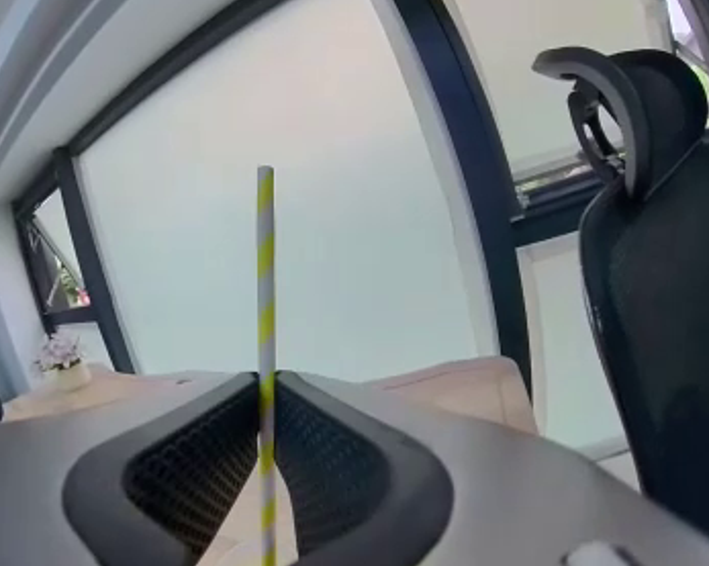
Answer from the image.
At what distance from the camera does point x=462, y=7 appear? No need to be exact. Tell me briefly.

It's roughly 0.63 m from the lens.

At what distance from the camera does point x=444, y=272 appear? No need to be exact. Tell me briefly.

It's roughly 0.87 m from the lens.

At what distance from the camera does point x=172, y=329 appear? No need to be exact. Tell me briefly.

It's roughly 1.20 m from the lens.

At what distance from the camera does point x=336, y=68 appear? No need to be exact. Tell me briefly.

It's roughly 0.74 m from the lens.

